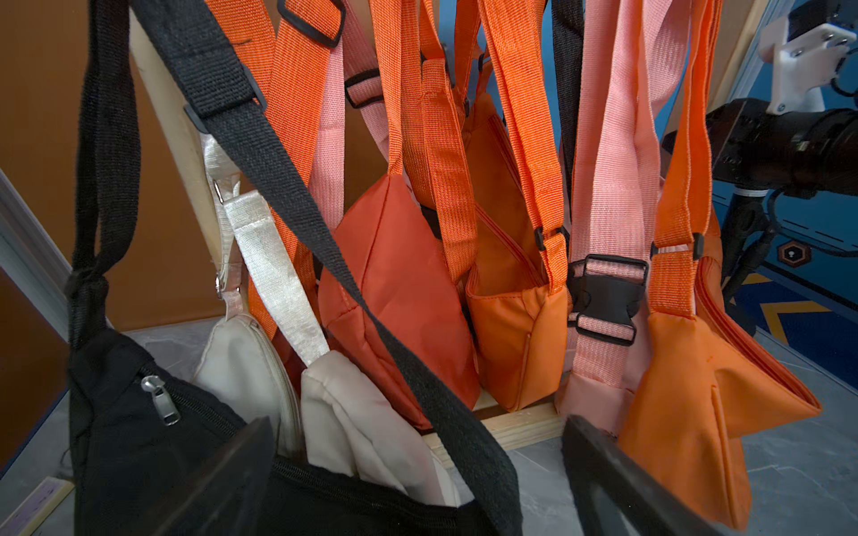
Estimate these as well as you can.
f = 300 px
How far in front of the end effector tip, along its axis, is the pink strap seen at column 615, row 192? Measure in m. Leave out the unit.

0.151

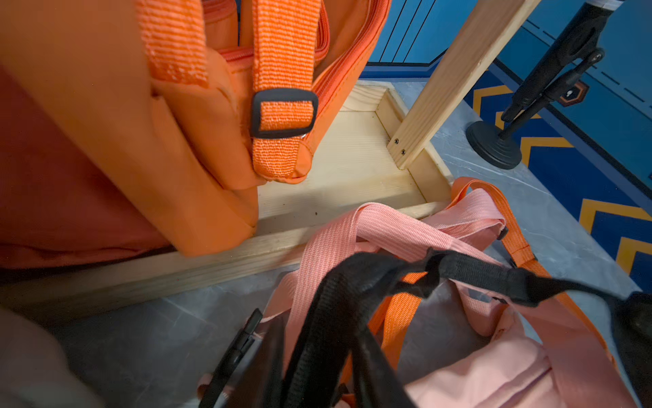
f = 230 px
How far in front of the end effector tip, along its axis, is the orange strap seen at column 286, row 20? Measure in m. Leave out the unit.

0.046

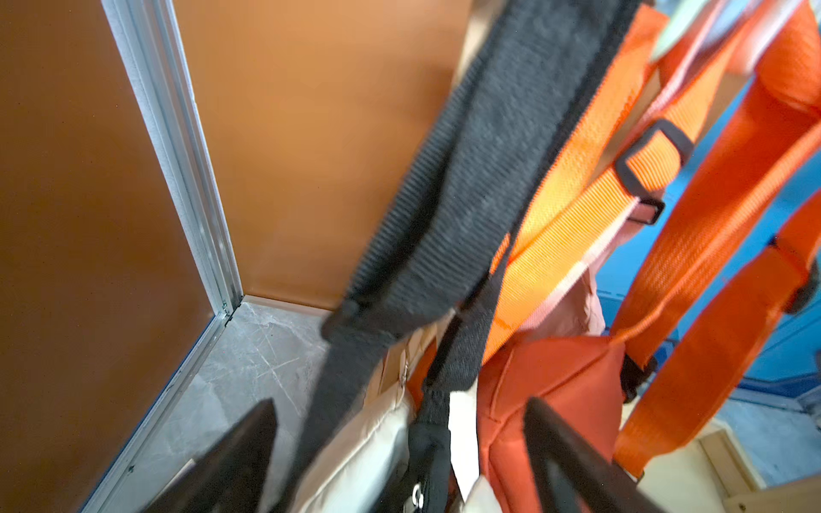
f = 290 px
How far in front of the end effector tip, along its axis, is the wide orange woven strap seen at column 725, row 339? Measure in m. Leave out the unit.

0.080

